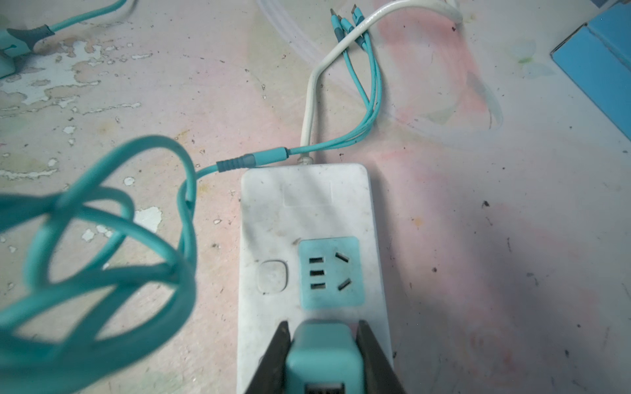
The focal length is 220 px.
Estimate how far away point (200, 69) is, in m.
0.19
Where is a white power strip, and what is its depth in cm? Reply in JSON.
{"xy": [307, 215], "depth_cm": 12.5}
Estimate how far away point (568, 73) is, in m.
0.20
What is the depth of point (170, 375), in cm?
12.9
